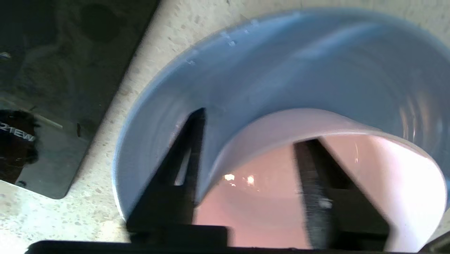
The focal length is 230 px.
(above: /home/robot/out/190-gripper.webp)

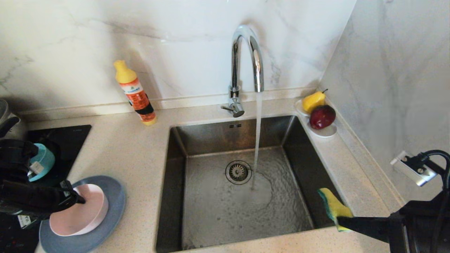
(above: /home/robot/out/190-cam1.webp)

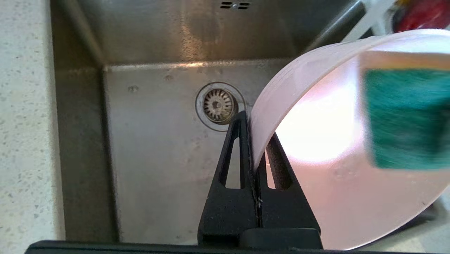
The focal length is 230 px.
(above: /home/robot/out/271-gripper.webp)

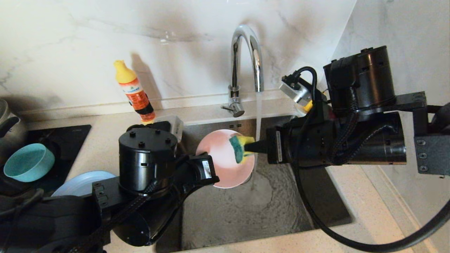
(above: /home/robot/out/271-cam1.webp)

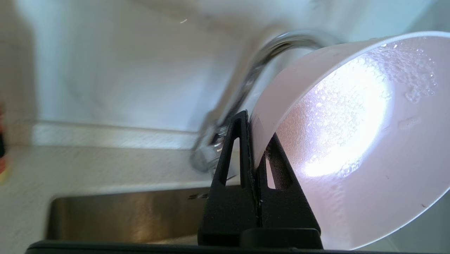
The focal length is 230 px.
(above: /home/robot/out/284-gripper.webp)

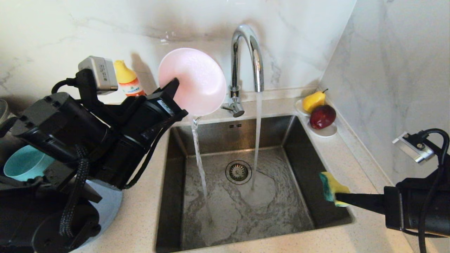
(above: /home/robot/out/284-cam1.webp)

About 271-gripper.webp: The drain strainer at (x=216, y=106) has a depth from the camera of five hundred twenty-four millimetres.
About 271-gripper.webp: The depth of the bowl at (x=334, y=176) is one hundred ninety millimetres.
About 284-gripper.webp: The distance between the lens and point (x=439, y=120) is one hundred fifty millimetres.
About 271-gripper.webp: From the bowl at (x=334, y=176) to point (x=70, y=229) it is two hundred fifty-six millimetres.
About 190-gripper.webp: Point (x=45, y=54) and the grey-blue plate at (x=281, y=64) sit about one hundred twenty-one millimetres from each other.
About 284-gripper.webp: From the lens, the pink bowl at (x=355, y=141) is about one hundred seventy-eight millimetres away.
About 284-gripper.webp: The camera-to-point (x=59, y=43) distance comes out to three hundred eleven millimetres.
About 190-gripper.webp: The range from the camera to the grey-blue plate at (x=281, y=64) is one hundred twenty-five millimetres.
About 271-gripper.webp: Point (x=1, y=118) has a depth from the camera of two hundred seventeen millimetres.
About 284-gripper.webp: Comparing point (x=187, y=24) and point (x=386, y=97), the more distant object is point (x=187, y=24).
